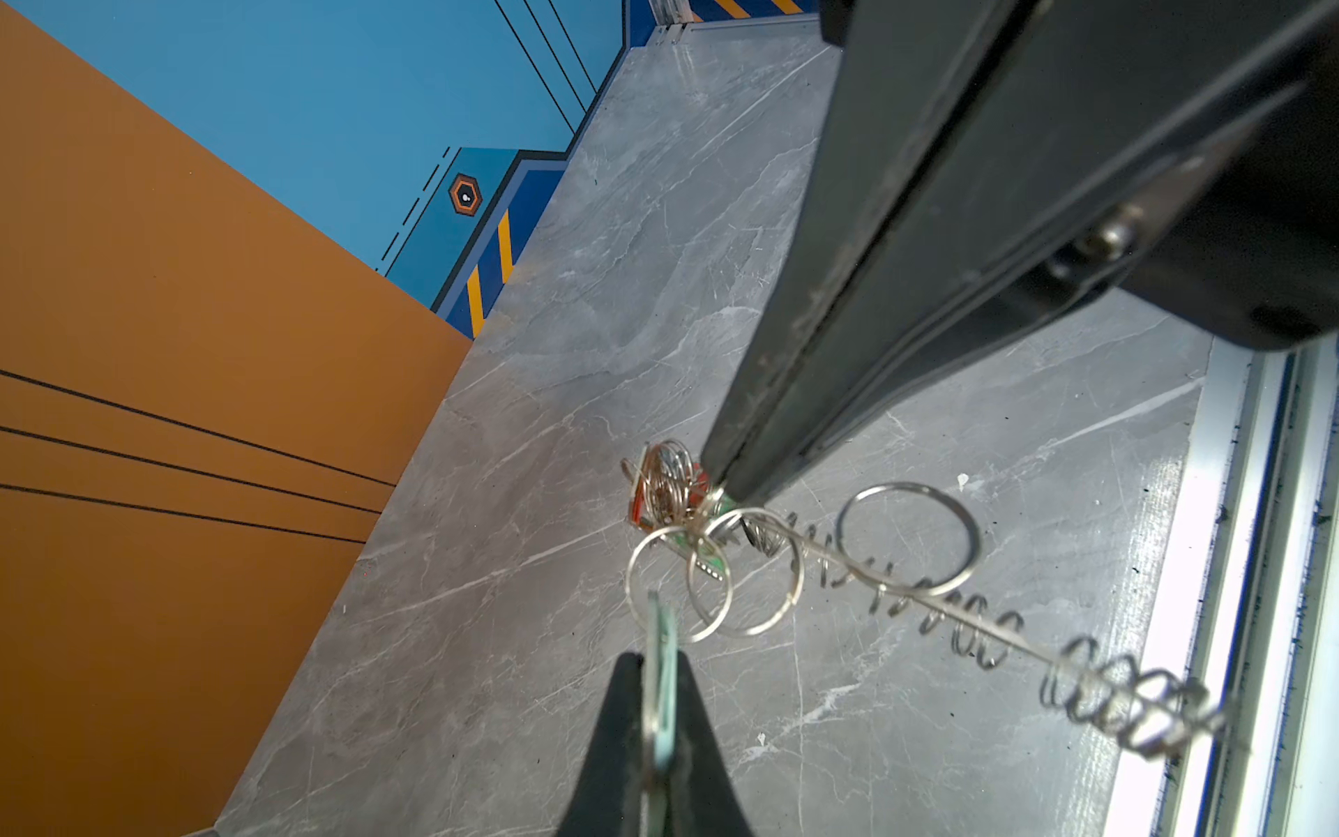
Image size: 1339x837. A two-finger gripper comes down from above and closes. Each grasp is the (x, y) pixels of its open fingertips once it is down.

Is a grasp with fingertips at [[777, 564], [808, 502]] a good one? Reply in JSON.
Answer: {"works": false, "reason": "slips"}

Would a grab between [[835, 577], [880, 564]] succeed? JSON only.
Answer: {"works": false, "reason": "slips"}

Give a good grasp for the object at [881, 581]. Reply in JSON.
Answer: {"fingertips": [[841, 603], [871, 536]]}

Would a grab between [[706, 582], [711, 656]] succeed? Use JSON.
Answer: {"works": true}

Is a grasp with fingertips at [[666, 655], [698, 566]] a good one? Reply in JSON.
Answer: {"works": false, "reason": "slips"}

